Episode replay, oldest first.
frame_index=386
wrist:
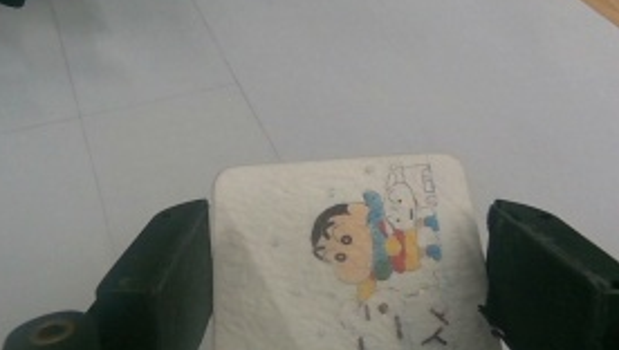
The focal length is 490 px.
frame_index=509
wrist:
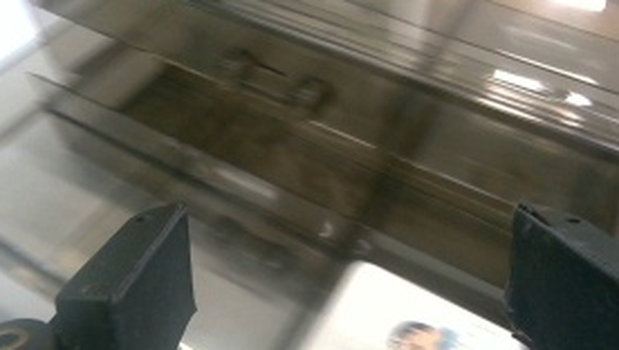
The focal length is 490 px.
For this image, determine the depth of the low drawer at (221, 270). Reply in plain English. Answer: From the look of it, the low drawer at (221, 270) is 20.6 cm from the camera.
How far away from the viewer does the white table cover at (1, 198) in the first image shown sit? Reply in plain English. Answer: The z-distance from the camera to the white table cover at (1, 198) in the first image shown is 23.1 cm.
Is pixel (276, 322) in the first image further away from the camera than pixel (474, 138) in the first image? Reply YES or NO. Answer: NO.
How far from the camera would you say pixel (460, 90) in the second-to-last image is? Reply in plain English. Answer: Pixel (460, 90) in the second-to-last image has a depth from the camera of 31.6 cm.
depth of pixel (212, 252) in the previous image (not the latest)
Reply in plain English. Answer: Relative to the camera, pixel (212, 252) in the previous image (not the latest) sits at a depth of 9.2 cm.
